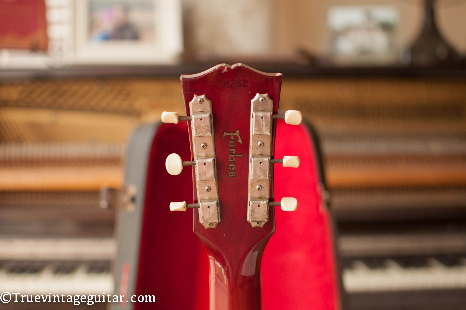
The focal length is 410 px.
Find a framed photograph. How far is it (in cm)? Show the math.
Position in the image: (364, 33)
Opposite edges: (329, 28), (395, 37)
Apparent size = √((395 − 329)² + (37 − 28)²) = 67 px
Real size ≈ 15.4 cm
Depth = focal length × real size / apparent size = 410 × 15.4 / 67 = 94.2 cm
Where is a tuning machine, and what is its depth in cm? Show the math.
Position in the image: (199, 161)
Opposite edges: (194, 95), (205, 227)
Apparent size = √((205 − 194)² + (227 − 95)²) = 132 px
Real size ≈ 11.0 cm
Depth = focal length × real size / apparent size = 410 × 11.0 / 132 = 34.2 cm
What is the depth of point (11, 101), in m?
0.73
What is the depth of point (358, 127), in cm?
78.1
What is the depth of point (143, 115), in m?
0.76
